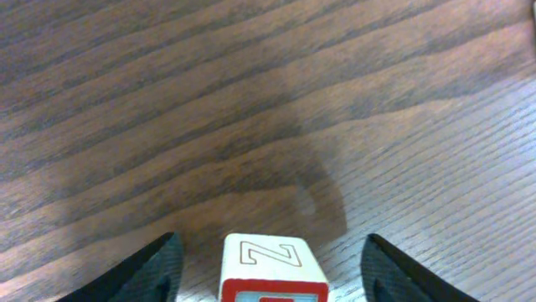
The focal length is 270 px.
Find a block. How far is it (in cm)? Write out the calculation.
Pixel: (272, 273)
Edges: (222, 267), (319, 267)
Span in the image = 319 - 222 = 97 px
Physical span: about 2.9 cm
Depth = focal length * physical span / span in the image = 270 * 2.9 / 97 = 8.1 cm
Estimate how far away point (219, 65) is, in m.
0.097
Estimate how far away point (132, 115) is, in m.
0.095
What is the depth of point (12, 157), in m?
0.092
